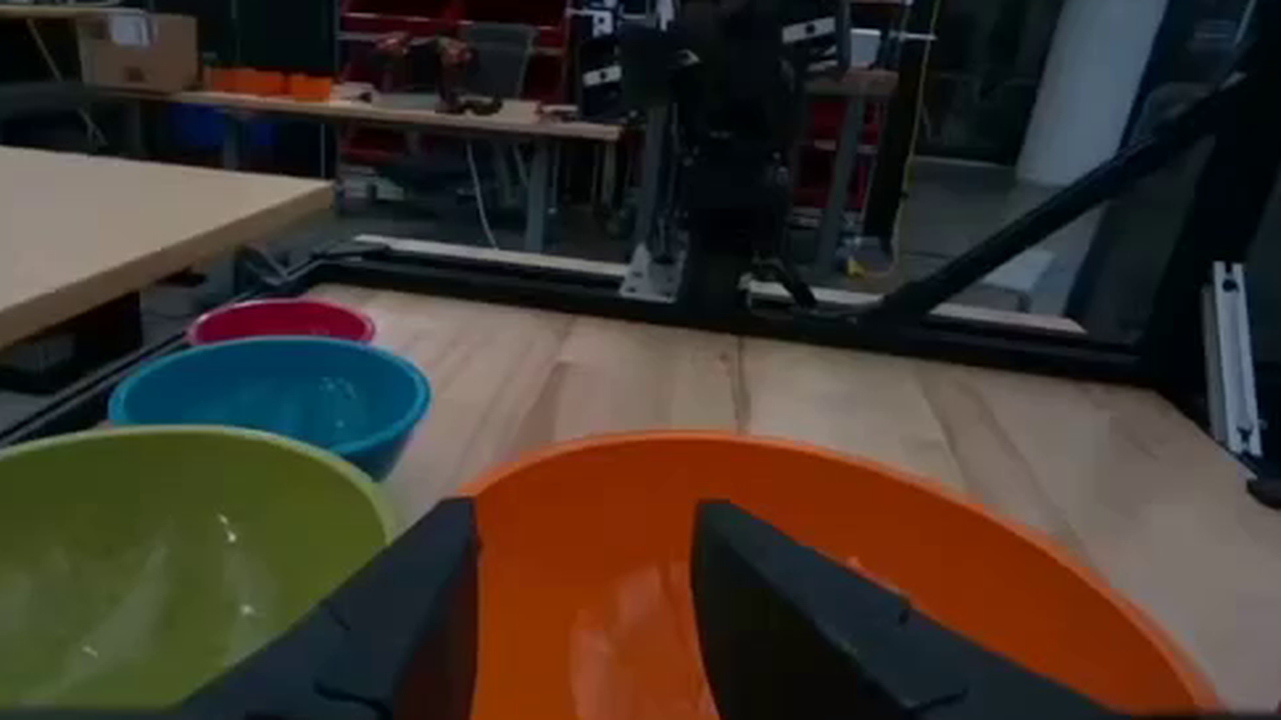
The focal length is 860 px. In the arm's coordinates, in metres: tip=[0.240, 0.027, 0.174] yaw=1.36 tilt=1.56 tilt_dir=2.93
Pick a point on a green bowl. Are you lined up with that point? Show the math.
Green bowl: pixel (77, 570)
Where the gripper would land if lowered straight down: below the picture
Error right in the picture ≈ -0.177 m
Error up in the picture ≈ 0.188 m
Picture right, in the arm's axes = (cos(yaw), sin(yaw)) = (cos(1.36), sin(1.36)) = (0.209, 0.978)
Picture up, in the arm's axes = (-sin(yaw), cos(yaw)) = (-0.978, 0.209)
Move = error right · picture right + error up · picture up = -0.177 · (0.209, 0.978) + 0.188 · (-0.978, 0.209) = (-0.221, -0.134) m
Goal = tip + move = (0.240, 0.027) + (-0.221, -0.134) = (0.019, -0.107) m
Distance to move = √((-0.221)² + (-0.134)²) = 0.258 m
Lined up (within 0.02 m)? 0.258 ≥ 0.02, so no
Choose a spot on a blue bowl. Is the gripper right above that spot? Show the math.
Blue bowl: pixel (328, 391)
Where the gripper would land if lowered straight down: below the picture
Error right in the picture ≈ -0.114 m
Error up in the picture ≈ 0.344 m
Picture right, in the arm's axes = (cos(yaw), sin(yaw)) = (cos(1.36), sin(1.36)) = (0.209, 0.978)
Picture up, in the arm's axes = (-sin(yaw), cos(yaw)) = (-0.978, 0.209)
Move = error right · picture right + error up · picture up = -0.114 · (0.209, 0.978) + 0.344 · (-0.978, 0.209) = (-0.360, -0.040) m
Goal = tip + move = (0.240, 0.027) + (-0.360, -0.040) = (-0.120, -0.013) m
Distance to move = √((-0.360)² + (-0.040)²) = 0.362 m
Lined up (within 0.02 m)? 0.362 ≥ 0.02, so no
